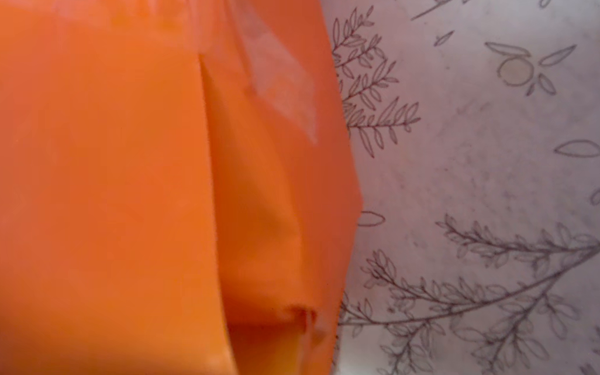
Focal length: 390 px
> What distance is the spot at pixel 461,336 from the camera at? Give it in centimetres. Leave out the unit.
12.4
> Say how much deeper the spot at pixel 551,152 sits than the spot at pixel 55,72. Give it in centimetres. Leave out the unit.
4.6
> Tell me if the spot at pixel 350,102 is farther away than the spot at pixel 557,65. True or false?
True
> how far away is the spot at pixel 393,306 from the camera in this shot
Give it in centimetres. Leave out the unit.
13.1
> Could you work out the distance between the spot at pixel 350,102 and the spot at pixel 55,72? Give it in centimetres. Leave out the unit.
9.2
> How far away from the viewer does the spot at pixel 378,107 sit? Give it in centimetres. Leave out the unit.
13.2
> What's the spatial distance between the spot at pixel 378,107 and the spot at pixel 461,336? Give it in centimetres. Leave out the unit.
6.5
